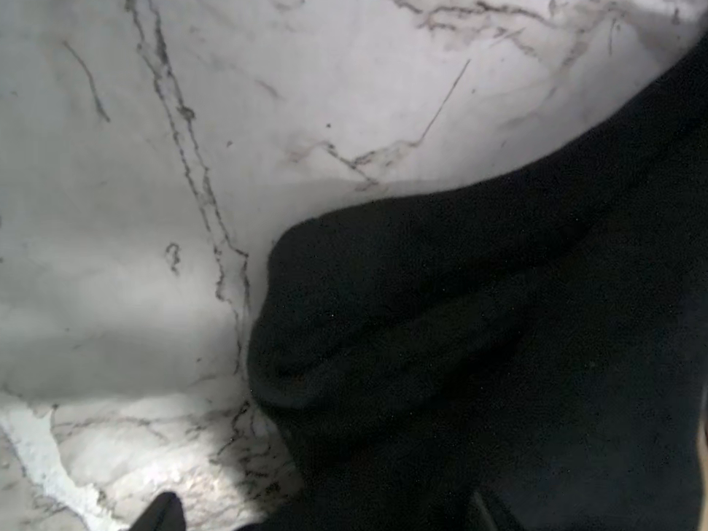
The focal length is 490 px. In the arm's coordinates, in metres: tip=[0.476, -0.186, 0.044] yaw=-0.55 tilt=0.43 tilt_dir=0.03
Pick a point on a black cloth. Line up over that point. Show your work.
Black cloth: at (510, 332)
Spot straight below the gripper: (289, 450)
Offset right in the image ≈ 0.057 m
Offset up in the image ≈ 0.021 m
Image right, in the arm's axes = (cos(yaw), sin(yaw)) = (cos(-0.55), sin(-0.55)) = (0.853, -0.523)
Image up, in the arm's axes = (-sin(yaw), cos(yaw)) = (0.523, 0.853)
Move = offset right · image right + offset up · image up = 0.057 · (0.853, -0.523) + 0.021 · (0.523, 0.853) = (0.060, -0.012) m
Goal = tip + move = (0.476, -0.186) + (0.060, -0.012) = (0.536, -0.198) m
Distance to move = √(0.060² + (-0.012)²) = 0.061 m
Lined up to begin with (within 0.02 m)? 0.061 ≥ 0.02, so no
